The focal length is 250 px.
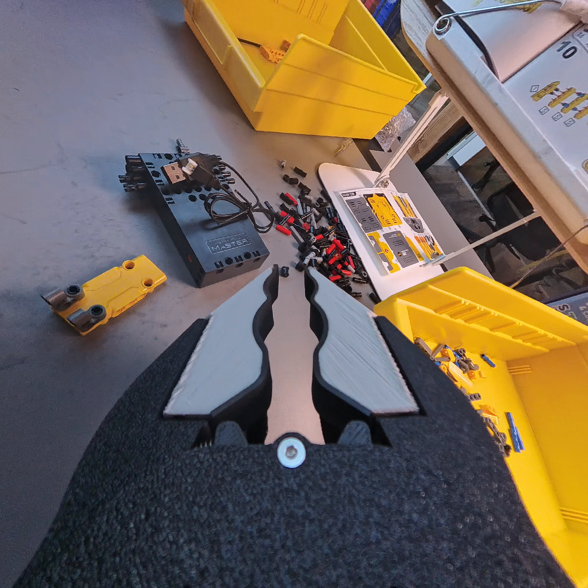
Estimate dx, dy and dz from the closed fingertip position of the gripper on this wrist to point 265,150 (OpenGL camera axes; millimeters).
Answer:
(-34, 155, -139)

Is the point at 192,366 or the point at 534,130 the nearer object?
the point at 192,366

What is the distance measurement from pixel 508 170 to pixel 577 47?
7.7 cm

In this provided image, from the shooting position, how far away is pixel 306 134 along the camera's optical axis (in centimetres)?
34.5

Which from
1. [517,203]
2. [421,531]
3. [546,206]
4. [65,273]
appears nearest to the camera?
[421,531]

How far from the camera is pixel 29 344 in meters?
0.128

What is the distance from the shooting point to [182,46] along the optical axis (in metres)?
0.295

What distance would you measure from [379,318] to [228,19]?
1.555 ft

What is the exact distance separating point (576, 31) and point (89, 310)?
0.362 m

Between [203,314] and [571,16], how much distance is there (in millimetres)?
326

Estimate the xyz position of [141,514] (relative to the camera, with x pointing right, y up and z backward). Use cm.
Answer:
(-2.7, -3.9, -4.3)

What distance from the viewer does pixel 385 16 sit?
348.6 centimetres

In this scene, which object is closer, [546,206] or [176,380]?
[176,380]

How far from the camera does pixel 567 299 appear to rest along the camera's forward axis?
320 mm

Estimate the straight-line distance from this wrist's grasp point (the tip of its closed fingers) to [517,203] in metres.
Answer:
2.511

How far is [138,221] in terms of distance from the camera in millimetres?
183

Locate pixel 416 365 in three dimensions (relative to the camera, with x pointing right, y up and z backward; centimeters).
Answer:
(3.8, -2.2, -7.6)

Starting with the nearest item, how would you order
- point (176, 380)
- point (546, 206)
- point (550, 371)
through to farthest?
point (176, 380) < point (546, 206) < point (550, 371)

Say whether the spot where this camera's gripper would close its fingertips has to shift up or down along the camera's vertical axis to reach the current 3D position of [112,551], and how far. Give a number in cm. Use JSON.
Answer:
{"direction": "down", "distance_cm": 5.6}

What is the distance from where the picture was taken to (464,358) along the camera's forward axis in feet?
0.973

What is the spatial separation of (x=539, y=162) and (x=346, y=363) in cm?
22.6

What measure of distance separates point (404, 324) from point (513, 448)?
0.233m

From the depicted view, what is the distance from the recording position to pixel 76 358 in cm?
13.4

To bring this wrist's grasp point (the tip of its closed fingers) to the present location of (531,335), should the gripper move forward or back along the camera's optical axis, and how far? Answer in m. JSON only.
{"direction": "forward", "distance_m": 0.124}

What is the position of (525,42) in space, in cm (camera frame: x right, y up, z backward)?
(16.6, 18.1, -17.7)

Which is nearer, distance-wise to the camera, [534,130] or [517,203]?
[534,130]

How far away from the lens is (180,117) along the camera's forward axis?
246mm
